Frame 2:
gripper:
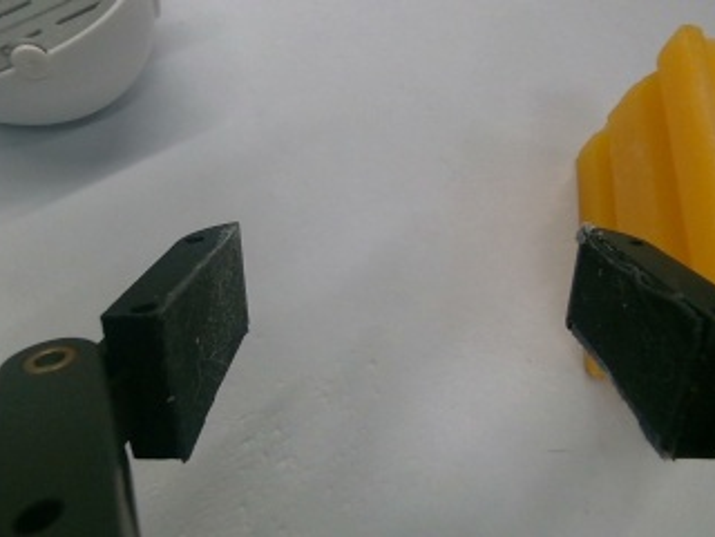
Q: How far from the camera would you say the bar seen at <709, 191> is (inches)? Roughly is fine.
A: That's 5 inches.
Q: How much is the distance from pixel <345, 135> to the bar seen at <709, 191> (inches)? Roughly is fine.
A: roughly 5 inches
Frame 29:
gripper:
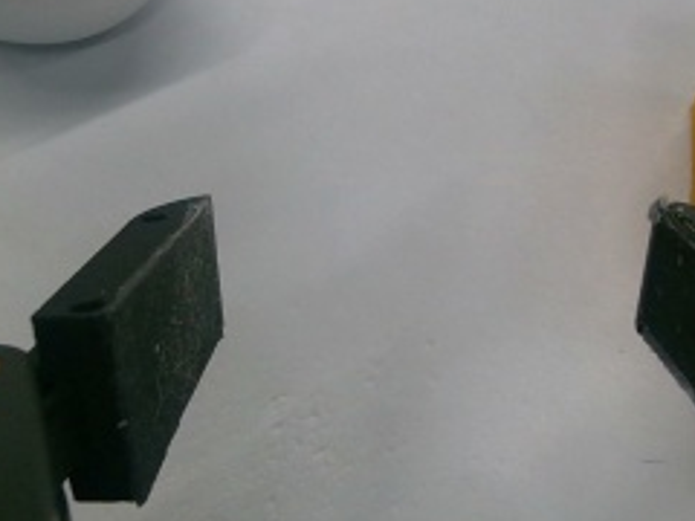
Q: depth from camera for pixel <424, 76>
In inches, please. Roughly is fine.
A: It's 8 inches away.
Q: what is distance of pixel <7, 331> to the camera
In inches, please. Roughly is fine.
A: It's roughly 7 inches from the lens.
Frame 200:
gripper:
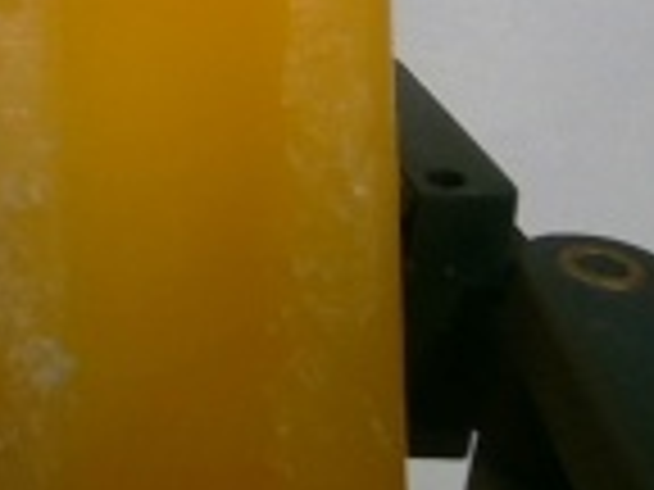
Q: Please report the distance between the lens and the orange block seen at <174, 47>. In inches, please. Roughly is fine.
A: It's 3 inches away.
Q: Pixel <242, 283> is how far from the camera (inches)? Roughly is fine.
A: Approximately 3 inches.
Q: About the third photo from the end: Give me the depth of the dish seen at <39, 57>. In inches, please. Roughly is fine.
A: Somewhere near 6 inches.
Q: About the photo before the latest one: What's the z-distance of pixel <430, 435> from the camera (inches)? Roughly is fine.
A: Roughly 6 inches.
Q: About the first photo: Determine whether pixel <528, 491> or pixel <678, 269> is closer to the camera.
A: Pixel <678, 269> is in front.
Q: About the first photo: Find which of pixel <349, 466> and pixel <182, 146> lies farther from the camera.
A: Pixel <182, 146> is the farther one.
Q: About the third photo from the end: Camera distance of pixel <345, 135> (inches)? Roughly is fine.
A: About 8 inches from the camera.
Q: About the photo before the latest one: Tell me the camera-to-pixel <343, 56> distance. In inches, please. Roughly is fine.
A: About 8 inches.
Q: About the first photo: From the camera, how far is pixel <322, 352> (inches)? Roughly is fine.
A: I'd estimate 6 inches.
